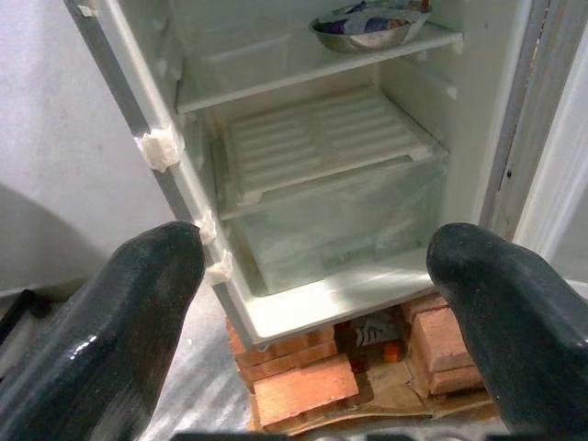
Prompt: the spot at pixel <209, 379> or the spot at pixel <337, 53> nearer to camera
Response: spot at pixel <337, 53>

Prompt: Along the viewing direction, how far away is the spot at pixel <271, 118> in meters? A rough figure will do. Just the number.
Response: 0.72

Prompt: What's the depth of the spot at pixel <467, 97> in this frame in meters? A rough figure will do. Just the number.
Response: 0.51

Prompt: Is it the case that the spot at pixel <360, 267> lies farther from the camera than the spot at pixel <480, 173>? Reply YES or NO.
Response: YES

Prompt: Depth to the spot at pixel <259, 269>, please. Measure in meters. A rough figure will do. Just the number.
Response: 0.67

